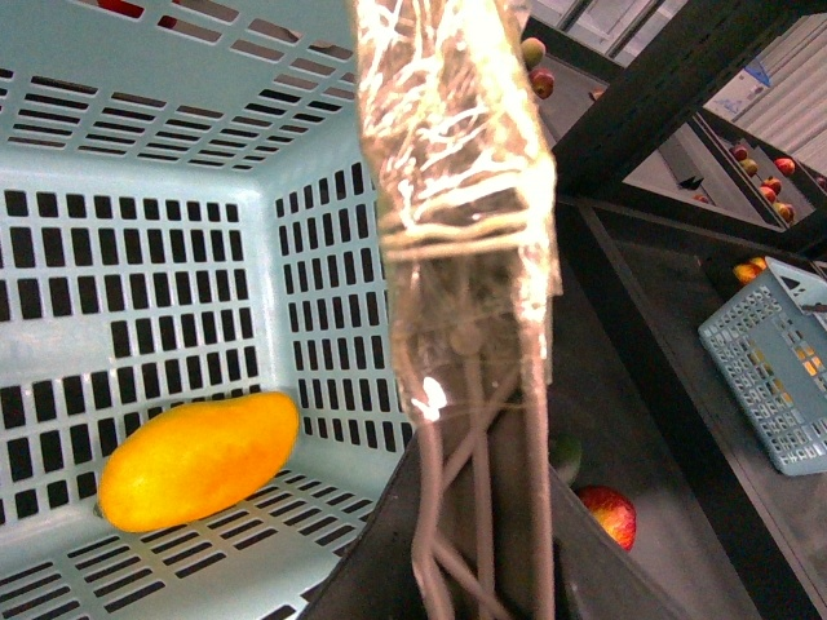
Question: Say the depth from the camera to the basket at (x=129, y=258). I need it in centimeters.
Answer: Somewhere near 29.6 centimeters.

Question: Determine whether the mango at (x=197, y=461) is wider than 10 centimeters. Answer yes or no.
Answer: No

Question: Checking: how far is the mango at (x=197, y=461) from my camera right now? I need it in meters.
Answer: The camera is 0.259 meters from the mango at (x=197, y=461).

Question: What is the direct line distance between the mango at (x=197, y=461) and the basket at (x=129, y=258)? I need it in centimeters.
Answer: roughly 12.5 centimeters

